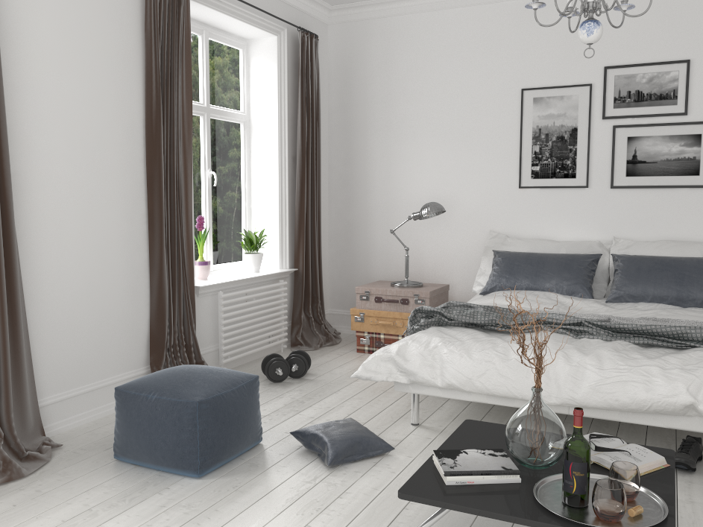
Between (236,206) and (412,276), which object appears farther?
(412,276)

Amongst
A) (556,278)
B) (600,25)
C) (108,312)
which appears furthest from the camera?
(556,278)

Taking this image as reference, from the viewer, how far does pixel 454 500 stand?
2.08 metres

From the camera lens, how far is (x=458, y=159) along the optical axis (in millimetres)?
5723

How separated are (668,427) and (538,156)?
9.39 ft

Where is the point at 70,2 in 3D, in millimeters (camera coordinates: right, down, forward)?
(-1509, -1401, 3543)

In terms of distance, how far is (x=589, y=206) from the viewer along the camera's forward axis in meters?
5.30

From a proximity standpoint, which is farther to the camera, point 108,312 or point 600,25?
point 108,312

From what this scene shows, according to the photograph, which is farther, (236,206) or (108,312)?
(236,206)

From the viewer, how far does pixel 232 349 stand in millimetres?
5003

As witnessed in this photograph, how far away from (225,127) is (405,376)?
9.32ft

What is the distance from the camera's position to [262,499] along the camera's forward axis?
2783 millimetres

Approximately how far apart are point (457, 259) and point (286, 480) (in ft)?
10.6

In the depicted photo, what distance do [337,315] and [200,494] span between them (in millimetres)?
3598

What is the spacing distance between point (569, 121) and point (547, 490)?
382 cm

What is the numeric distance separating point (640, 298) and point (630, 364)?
1568mm

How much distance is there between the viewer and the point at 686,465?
9.94 ft

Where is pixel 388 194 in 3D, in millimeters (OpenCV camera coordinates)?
(333, -632, 6036)

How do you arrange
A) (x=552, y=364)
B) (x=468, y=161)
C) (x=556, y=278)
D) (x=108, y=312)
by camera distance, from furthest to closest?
(x=468, y=161), (x=556, y=278), (x=108, y=312), (x=552, y=364)

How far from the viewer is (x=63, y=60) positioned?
3521 millimetres

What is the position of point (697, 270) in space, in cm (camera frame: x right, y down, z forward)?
(234, 5, 449)

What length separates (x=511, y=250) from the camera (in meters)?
5.28

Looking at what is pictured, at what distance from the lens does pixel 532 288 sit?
15.9ft
